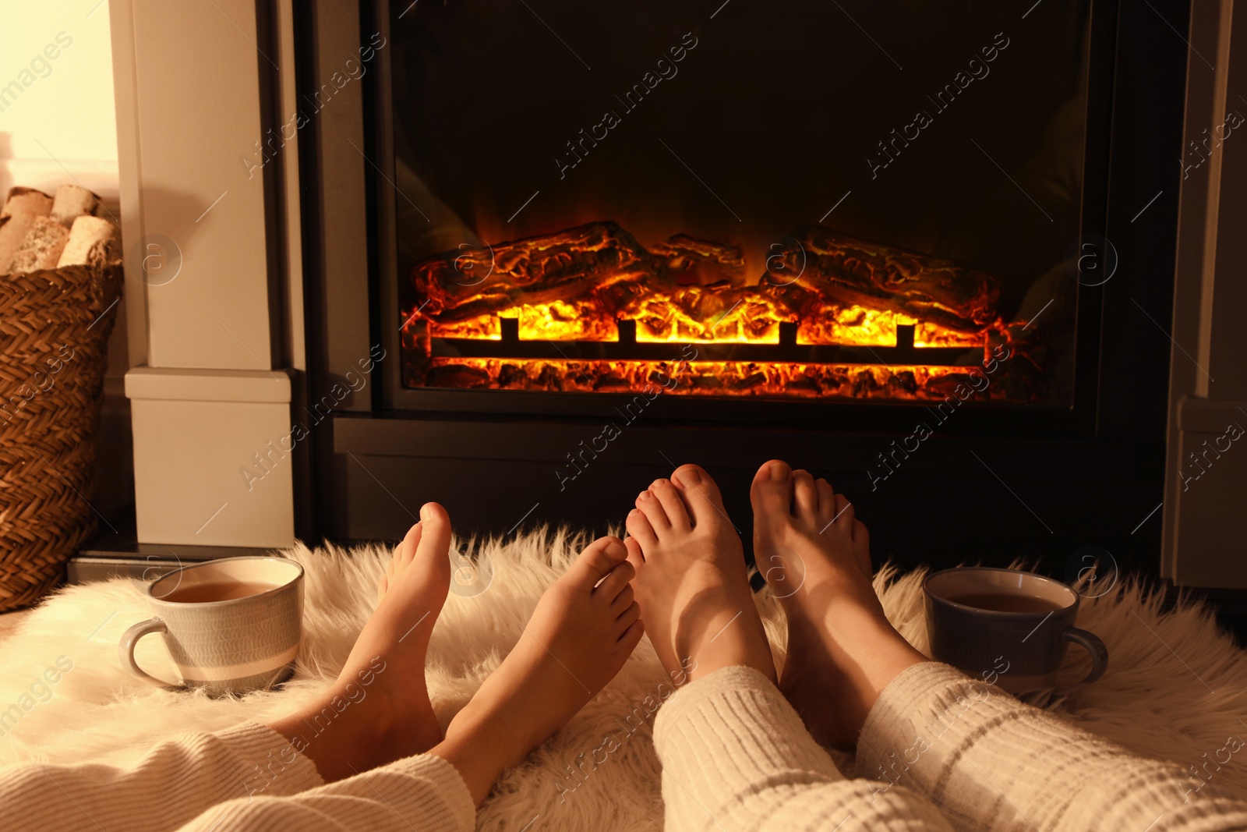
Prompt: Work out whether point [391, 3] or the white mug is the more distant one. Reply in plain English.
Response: Between the white mug and point [391, 3], the one that lies farther from the camera is point [391, 3].

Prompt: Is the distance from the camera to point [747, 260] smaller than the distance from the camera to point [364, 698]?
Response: no

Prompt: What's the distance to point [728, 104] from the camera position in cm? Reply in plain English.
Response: By my estimate, point [728, 104] is 115.6 centimeters from the camera.

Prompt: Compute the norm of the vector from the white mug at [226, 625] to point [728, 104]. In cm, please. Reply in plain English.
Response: The segment joining the white mug at [226, 625] and point [728, 104] has a length of 70.2 centimeters.

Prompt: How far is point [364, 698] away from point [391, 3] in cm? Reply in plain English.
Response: The segment joining point [364, 698] and point [391, 3] has a length of 71.6 centimeters.

